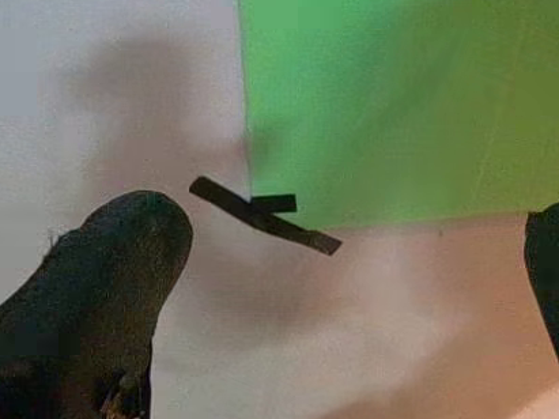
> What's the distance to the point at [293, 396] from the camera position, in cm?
58.4 centimetres, roughly.
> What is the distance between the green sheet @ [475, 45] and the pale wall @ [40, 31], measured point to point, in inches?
My estimate is 9.7 inches.
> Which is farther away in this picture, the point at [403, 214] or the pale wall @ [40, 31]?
It's the point at [403, 214].
